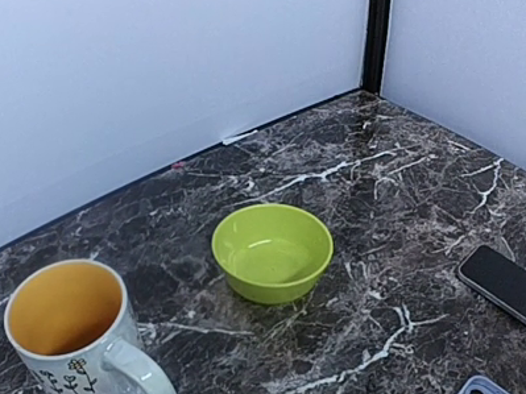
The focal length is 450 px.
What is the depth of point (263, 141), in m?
0.651
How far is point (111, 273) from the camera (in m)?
0.309
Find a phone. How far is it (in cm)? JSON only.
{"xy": [508, 286], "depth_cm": 40.9}
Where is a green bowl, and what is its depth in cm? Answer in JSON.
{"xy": [274, 248], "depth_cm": 46.6}
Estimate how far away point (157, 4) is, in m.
0.499
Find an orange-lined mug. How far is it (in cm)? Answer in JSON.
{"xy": [69, 320], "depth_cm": 34.4}
